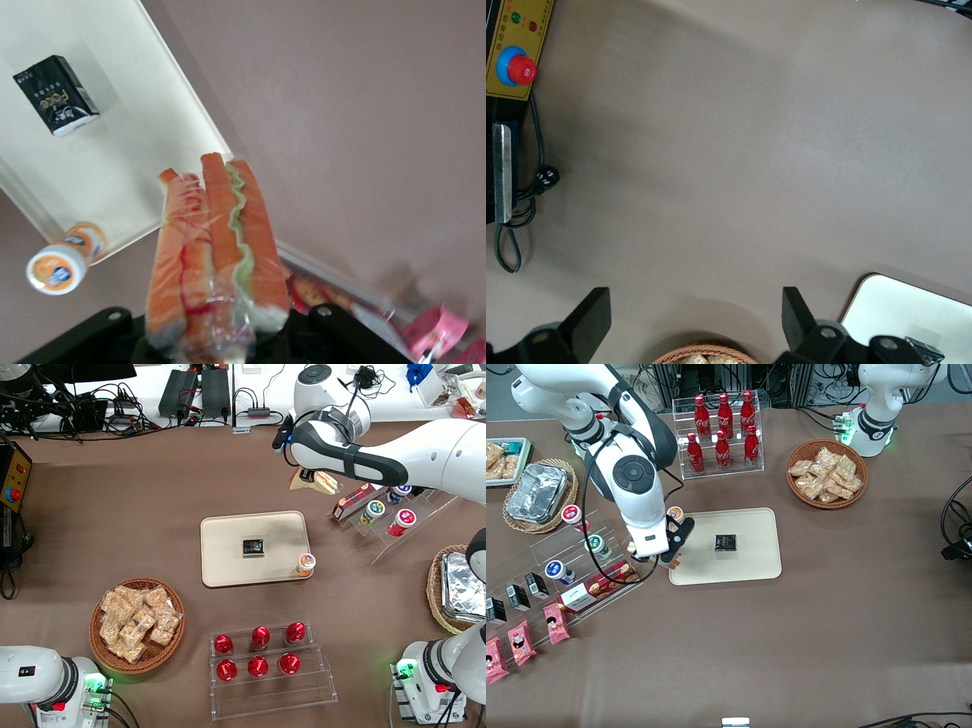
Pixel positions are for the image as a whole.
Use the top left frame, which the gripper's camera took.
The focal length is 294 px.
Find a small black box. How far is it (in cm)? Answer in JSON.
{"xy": [58, 94], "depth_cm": 31.6}
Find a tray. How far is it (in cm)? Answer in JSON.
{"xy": [129, 175], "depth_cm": 38.0}
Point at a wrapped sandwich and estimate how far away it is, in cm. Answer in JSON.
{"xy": [216, 254], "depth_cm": 9.4}
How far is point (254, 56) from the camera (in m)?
0.360
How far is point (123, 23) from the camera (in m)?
0.335
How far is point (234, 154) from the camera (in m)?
0.388
